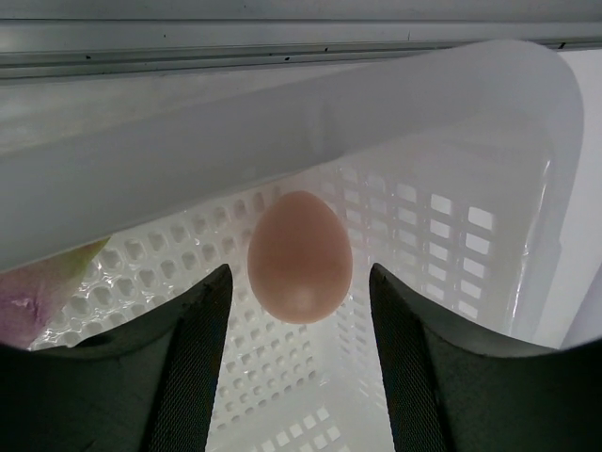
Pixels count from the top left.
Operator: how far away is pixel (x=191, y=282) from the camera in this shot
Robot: Pixel (x=191, y=282) sits about 18.2 cm away.
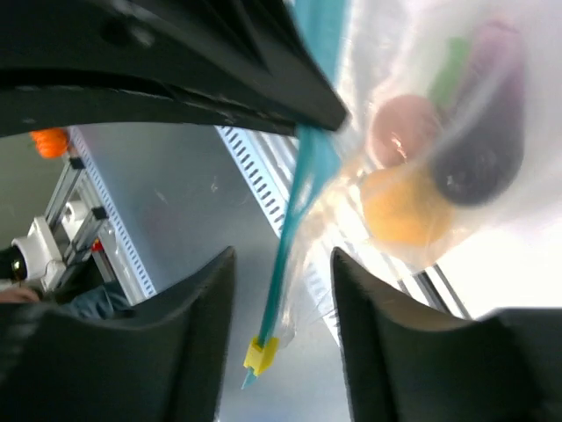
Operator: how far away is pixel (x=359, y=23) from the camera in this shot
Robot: Pixel (x=359, y=23) sits about 33.3 cm away.
